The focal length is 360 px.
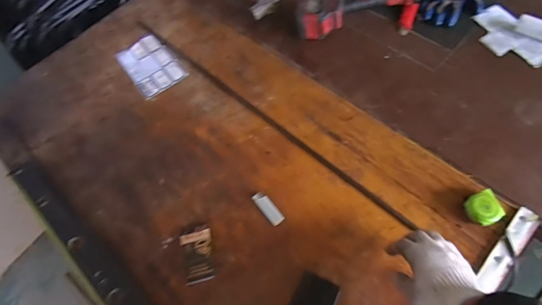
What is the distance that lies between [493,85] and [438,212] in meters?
0.353

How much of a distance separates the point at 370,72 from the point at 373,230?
38.9 centimetres

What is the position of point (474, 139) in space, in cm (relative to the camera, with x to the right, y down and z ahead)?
(42.7, -2.8, 73.6)

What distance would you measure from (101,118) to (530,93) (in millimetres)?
1004

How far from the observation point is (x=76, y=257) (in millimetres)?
726

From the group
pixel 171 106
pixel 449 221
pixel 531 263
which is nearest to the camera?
pixel 449 221

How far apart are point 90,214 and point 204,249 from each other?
0.270 metres

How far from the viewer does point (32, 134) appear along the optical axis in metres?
0.908

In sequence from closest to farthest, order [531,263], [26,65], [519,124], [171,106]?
[519,124] → [171,106] → [26,65] → [531,263]

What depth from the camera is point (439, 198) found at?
681 mm

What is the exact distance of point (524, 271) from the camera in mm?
1262

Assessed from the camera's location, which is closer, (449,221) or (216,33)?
(449,221)

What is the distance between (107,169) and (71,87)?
0.301m

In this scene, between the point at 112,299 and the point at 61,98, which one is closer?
the point at 112,299

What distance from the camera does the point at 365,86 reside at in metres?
0.838

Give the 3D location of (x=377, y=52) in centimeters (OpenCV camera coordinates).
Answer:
(26.9, -25.0, 88.8)

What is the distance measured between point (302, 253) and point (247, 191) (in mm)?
174

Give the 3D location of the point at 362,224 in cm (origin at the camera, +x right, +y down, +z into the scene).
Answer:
(17.7, 13.6, 68.2)

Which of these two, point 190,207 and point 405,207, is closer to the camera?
point 405,207

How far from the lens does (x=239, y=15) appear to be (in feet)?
3.306

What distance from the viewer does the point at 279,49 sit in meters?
0.933

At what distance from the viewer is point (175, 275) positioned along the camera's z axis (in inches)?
26.81

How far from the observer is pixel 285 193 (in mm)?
743
